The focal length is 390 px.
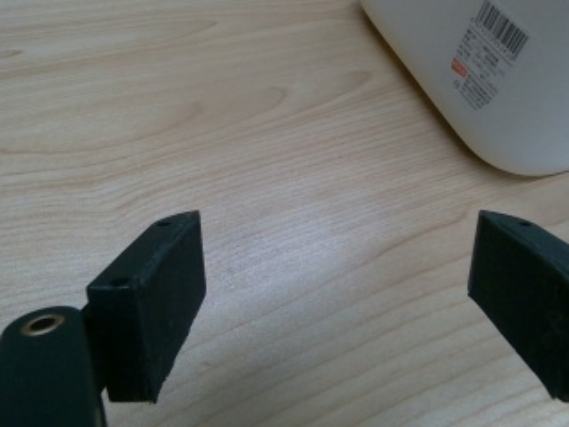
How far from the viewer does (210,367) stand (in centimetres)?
12.5

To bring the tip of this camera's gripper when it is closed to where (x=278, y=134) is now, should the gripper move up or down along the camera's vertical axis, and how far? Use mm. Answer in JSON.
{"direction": "up", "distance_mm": 43}

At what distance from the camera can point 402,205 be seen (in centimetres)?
16.5

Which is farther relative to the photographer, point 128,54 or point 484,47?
point 128,54

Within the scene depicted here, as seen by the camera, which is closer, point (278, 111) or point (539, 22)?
point (539, 22)

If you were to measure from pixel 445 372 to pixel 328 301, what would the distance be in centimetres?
4.6

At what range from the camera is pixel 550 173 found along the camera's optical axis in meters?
0.166

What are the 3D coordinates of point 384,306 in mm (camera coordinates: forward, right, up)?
(140, 37, -34)

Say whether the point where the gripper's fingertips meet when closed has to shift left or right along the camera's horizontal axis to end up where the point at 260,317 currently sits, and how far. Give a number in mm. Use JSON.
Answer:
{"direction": "left", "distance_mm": 23}

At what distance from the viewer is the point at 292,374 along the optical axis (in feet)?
0.412

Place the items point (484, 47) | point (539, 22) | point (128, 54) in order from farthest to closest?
point (128, 54) → point (484, 47) → point (539, 22)

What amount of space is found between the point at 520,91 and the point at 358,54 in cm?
10.0

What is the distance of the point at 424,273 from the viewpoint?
0.488ft

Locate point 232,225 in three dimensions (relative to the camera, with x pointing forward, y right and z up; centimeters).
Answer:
(15.2, -2.0, -0.5)

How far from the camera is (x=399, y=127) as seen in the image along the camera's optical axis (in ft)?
0.620

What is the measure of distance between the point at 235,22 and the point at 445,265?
6.85 inches

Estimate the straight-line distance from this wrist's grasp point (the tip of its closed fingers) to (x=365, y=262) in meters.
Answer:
0.043

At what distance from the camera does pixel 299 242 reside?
5.95 inches

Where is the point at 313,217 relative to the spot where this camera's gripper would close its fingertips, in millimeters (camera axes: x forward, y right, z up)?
(45, -2, 5)

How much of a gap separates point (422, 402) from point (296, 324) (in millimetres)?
48

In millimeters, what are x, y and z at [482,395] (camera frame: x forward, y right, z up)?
(127, 67, -62)

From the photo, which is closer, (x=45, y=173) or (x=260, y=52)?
(x=45, y=173)

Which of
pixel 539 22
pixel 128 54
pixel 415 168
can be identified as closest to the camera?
pixel 539 22

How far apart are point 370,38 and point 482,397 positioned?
0.634 ft

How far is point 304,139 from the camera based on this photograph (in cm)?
17.9

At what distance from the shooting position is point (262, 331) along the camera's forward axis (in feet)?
0.433

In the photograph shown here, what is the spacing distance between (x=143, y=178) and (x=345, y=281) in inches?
3.61
